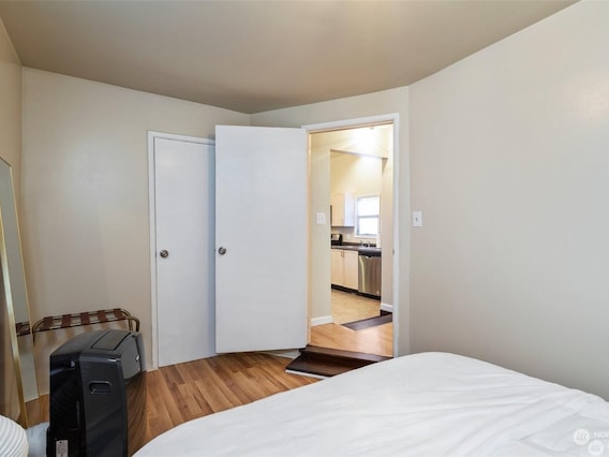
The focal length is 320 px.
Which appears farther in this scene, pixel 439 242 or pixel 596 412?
pixel 439 242

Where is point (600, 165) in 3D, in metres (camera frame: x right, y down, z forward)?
(1.36, -0.29, 1.42)

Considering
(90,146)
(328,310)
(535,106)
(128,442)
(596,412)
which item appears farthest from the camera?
(328,310)

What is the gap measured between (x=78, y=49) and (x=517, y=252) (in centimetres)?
283

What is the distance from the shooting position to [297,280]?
276 cm

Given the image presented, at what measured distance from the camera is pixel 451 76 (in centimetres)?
209

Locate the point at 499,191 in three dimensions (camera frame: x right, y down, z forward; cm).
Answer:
(114, -22, 184)

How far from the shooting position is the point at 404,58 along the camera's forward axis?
6.60 ft

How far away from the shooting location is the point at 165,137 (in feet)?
8.78

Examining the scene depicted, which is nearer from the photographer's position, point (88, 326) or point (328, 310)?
point (88, 326)

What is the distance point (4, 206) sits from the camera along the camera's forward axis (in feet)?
5.61

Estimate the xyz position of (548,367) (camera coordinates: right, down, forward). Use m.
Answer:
(1.27, 0.72, 1.62)

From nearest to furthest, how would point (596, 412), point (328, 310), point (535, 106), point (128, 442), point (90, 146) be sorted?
1. point (596, 412)
2. point (128, 442)
3. point (535, 106)
4. point (90, 146)
5. point (328, 310)

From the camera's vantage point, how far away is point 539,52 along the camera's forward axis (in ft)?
5.36

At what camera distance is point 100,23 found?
1693mm

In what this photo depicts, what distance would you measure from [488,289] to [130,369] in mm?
1923

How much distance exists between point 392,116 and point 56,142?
2446 millimetres

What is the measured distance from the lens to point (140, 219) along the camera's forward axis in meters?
2.60

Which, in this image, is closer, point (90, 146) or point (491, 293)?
point (491, 293)

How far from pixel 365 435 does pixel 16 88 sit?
2.68 meters

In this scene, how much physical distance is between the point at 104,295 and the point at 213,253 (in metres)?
0.86

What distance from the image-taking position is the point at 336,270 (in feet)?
18.2

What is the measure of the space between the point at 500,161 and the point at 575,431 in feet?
4.68
